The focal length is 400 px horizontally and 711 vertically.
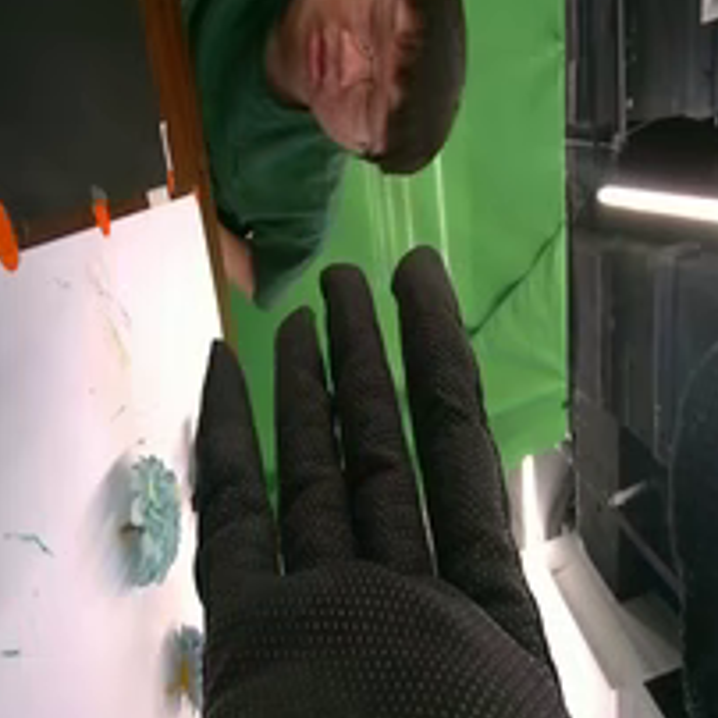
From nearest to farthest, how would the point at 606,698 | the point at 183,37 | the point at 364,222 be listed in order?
the point at 183,37
the point at 364,222
the point at 606,698

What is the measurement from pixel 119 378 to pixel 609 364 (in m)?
3.31

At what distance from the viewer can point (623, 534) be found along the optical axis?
314.0 centimetres

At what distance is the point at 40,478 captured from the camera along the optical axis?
187mm

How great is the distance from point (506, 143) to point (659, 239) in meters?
1.57

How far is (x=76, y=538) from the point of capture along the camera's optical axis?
0.20 meters

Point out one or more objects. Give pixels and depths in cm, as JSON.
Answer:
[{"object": "blue-green flower", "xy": [154, 520], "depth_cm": 23.3}]

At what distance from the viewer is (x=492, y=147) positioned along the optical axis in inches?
58.38

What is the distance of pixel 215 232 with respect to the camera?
1.638ft

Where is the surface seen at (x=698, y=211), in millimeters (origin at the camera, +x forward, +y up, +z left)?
(2131, 447, -1829)

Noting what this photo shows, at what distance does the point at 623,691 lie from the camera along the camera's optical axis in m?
2.67

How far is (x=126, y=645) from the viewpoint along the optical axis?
0.762 feet

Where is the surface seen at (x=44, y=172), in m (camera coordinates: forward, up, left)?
(0.213, 0.056, 0.167)

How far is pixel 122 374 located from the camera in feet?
0.86

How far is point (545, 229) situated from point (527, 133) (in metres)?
0.23

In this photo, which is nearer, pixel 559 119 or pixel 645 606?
pixel 559 119

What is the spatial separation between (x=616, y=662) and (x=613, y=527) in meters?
0.65

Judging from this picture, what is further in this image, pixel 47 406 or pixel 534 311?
pixel 534 311
